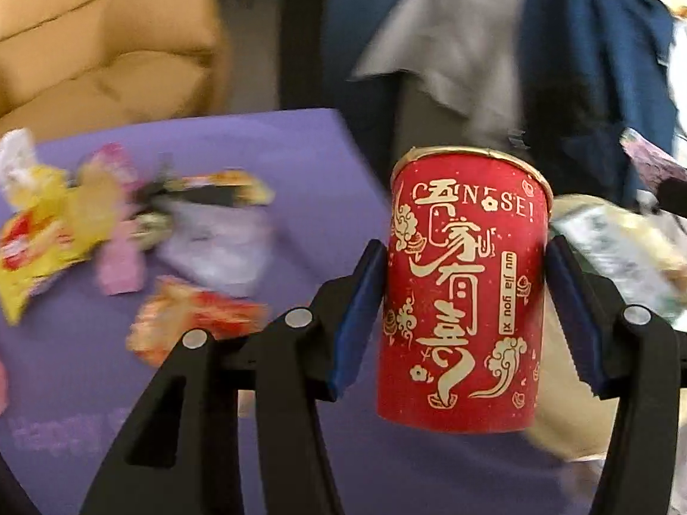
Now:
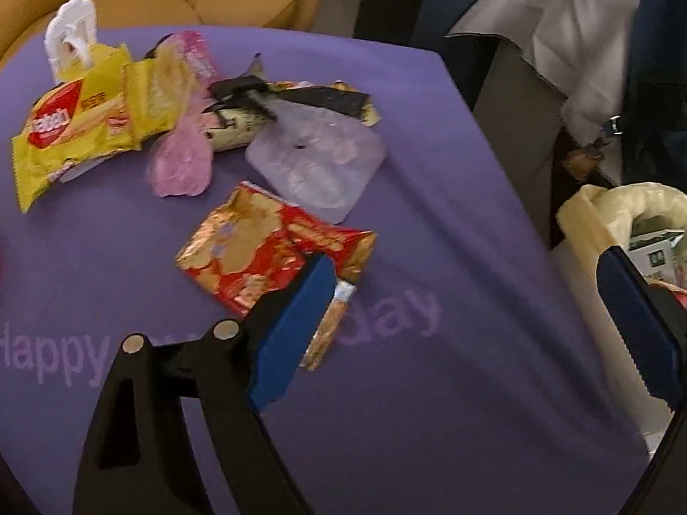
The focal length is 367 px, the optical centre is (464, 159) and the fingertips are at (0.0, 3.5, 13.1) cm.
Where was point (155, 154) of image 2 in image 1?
[99, 261]
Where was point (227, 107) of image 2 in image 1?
[143, 212]
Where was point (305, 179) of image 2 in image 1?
[213, 263]
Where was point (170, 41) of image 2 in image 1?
[93, 158]
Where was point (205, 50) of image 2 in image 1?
[125, 156]
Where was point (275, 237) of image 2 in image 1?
[193, 318]
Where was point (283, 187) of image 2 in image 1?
[196, 274]
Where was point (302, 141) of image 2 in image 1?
[204, 231]
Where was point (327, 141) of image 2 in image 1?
[224, 227]
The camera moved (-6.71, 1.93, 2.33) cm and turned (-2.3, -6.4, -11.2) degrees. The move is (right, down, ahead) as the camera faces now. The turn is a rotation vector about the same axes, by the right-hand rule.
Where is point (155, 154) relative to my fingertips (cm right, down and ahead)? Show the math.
Match in image 1: (99, 261)
Lens distortion: too large to triangulate
Depth ≈ 16.0 cm
Right of the camera ≈ -18.4 cm
Down from the camera ≈ -0.3 cm
Offset = (right, down, depth) - fingertips = (-18.4, -0.3, 16.0) - (0.0, 3.5, 13.1) = (-18.4, -3.8, 2.9) cm
Between the fingers? no
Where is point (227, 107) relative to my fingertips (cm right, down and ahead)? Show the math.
Match in image 1: (143, 212)
Lens distortion: too large to triangulate
Depth ≈ 19.2 cm
Right of the camera ≈ -14.8 cm
Down from the camera ≈ -3.3 cm
Offset = (right, down, depth) - fingertips = (-14.8, -3.3, 19.2) - (0.0, 3.5, 13.1) = (-14.8, -6.8, 6.1) cm
Between the fingers? no
